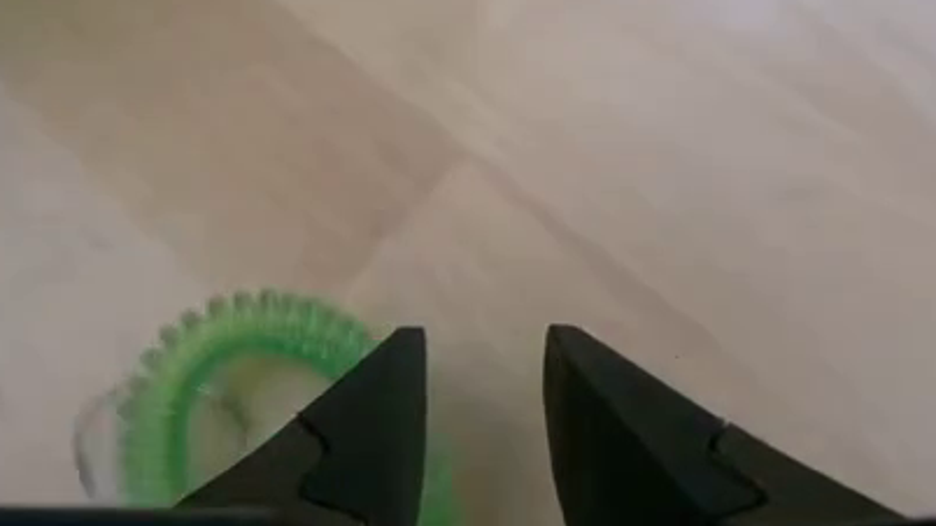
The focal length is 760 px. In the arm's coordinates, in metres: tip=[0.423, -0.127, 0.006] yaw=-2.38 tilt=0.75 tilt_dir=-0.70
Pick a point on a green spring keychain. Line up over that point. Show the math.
Green spring keychain: at (240, 410)
Where the gripper would land: (492, 373)
Offset right in the image ≈ -0.039 m
Offset up in the image ≈ -0.005 m
Image right, in the arm's axes = (cos(yaw), sin(yaw)) = (cos(-2.38), sin(-2.38)) = (-0.724, -0.690)
Image up, in the arm's axes = (-sin(yaw), cos(yaw)) = (0.690, -0.724)
Move = offset right · image right + offset up · image up = -0.039 · (-0.724, -0.690) + (-0.005) · (0.690, -0.724) = (0.025, 0.031) m
Target = tip + move = (0.423, -0.127) + (0.025, 0.031) = (0.448, -0.096) m
Length of the move = √(0.025² + 0.031²) = 0.040 m
Lined up already (within 0.02 m)? 0.040 ≥ 0.02, so no
